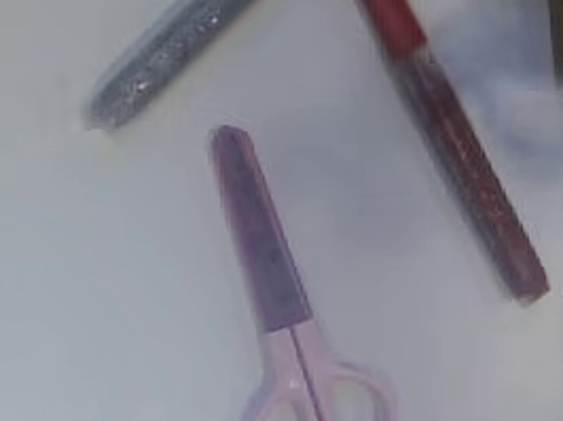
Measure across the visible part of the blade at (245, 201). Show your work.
Real span ≈ 6.9 cm
Opposite edges: (222, 130), (288, 327)
Span in the image = √((288 - 222)² + (327 - 130)²) = 208 px
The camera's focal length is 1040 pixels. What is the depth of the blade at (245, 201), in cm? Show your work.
Depth = focal length × real span / span in the image = 1040 × 6.9 / 208 = 34.5 cm
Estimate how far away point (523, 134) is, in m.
0.38
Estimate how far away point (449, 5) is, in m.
0.37
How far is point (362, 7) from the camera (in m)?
0.36
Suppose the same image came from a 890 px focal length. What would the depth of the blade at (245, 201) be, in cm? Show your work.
Depth = focal length × real span / span in the image = 890 × 6.9 / 208 = 29.5 cm
